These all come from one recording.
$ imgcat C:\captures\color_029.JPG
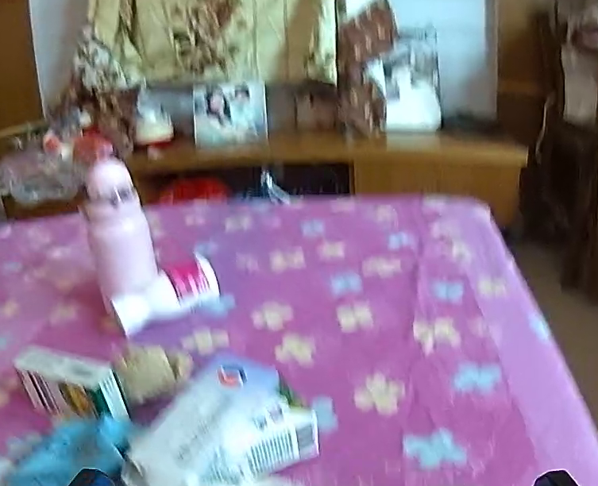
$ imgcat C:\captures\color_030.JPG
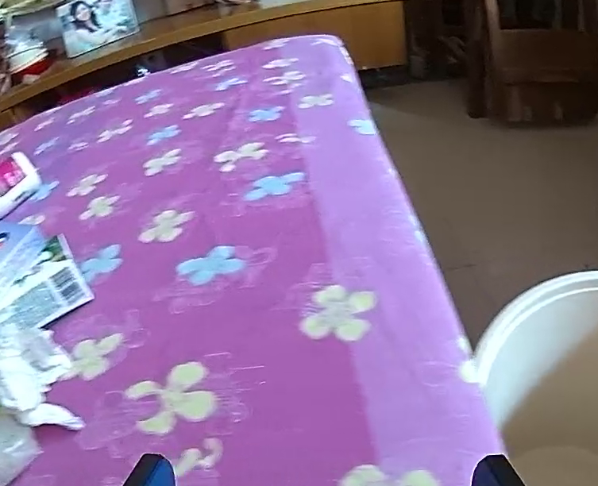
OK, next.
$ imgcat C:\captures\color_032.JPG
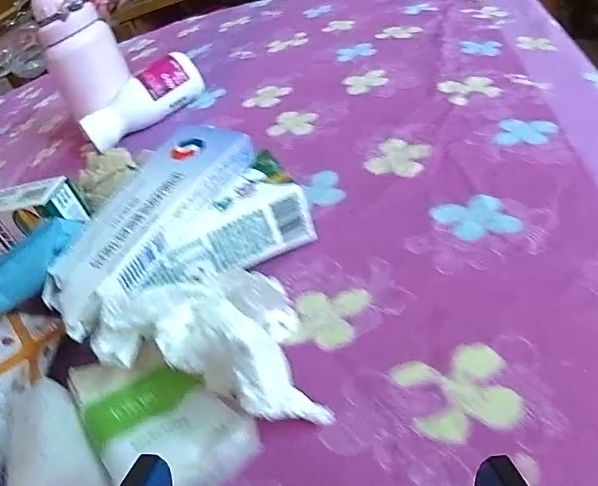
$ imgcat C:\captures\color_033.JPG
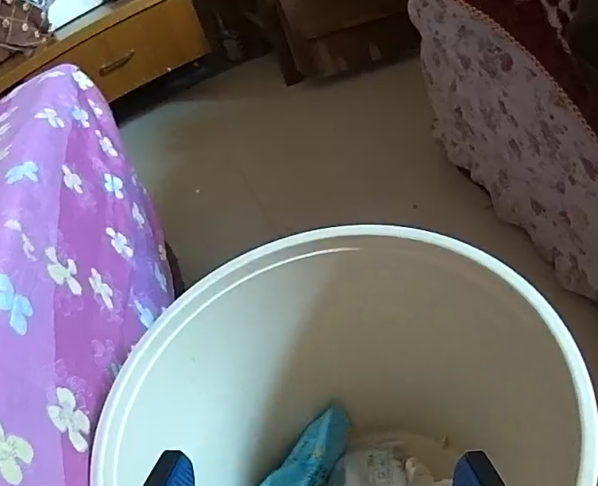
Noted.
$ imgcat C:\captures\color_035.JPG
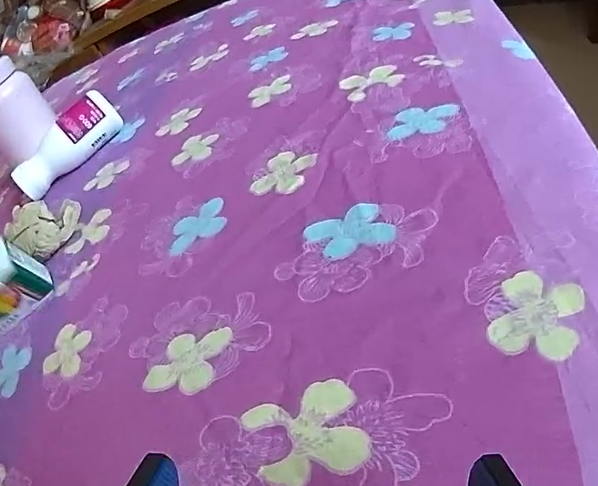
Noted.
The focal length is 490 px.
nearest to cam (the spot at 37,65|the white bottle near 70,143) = the white bottle near 70,143
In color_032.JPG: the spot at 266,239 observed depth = 0.24m
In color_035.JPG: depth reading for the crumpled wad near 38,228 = 0.30m
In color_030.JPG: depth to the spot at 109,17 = 1.43m
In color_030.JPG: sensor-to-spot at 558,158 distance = 1.16m
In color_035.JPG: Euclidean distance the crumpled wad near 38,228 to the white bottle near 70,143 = 0.12m
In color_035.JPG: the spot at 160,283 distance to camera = 0.25m
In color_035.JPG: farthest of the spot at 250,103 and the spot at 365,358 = the spot at 250,103
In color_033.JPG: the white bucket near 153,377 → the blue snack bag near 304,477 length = 0.17m
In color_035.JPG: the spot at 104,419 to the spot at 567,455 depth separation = 0.08m
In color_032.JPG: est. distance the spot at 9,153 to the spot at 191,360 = 0.51m
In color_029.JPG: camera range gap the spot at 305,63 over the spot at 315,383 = 1.07m
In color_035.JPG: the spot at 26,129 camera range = 0.40m
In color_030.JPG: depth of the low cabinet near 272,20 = 1.33m
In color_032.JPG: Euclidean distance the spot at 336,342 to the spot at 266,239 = 0.06m
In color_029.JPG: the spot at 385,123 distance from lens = 1.64m
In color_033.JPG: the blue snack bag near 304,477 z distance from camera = 0.37m
